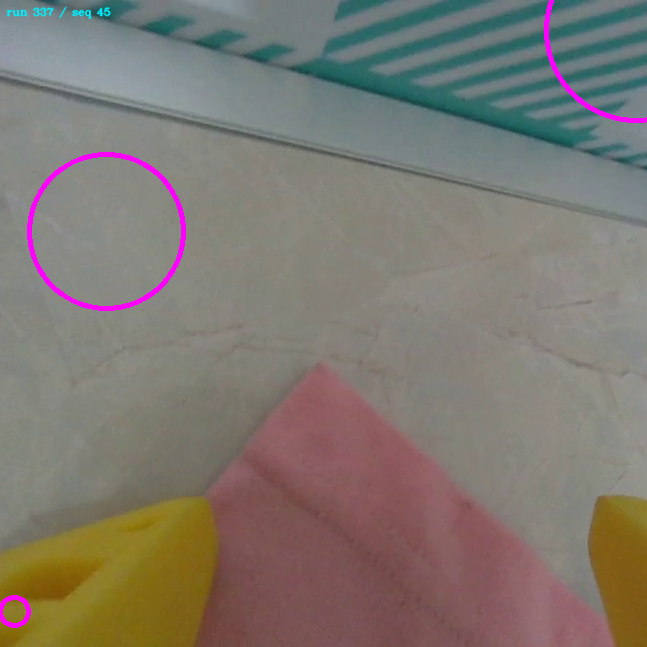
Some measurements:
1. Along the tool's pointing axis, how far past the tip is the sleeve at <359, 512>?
1.3cm
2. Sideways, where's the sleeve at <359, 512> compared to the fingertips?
0.9cm to the left
